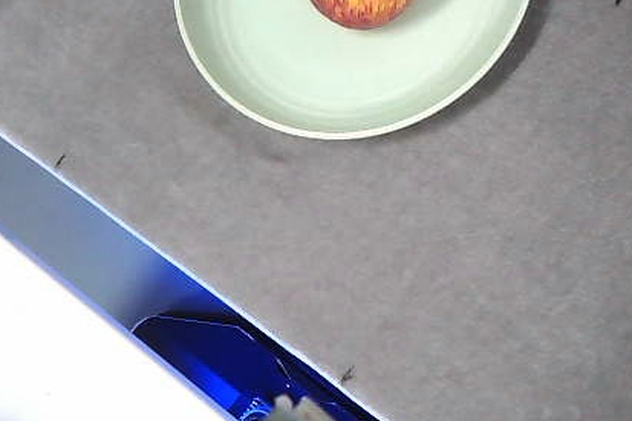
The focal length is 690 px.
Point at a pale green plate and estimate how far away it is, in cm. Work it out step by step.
Pixel: (311, 77)
Opposite edges: (181, 31), (514, 31)
Apparent size = 514 - 181 = 333 px
True size ≈ 18.5 cm
Depth = focal length · true size / apparent size = 690 · 18.5 / 333 = 38.3 cm
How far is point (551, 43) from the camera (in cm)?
37.8
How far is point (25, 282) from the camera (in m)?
0.41
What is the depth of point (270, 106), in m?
0.39
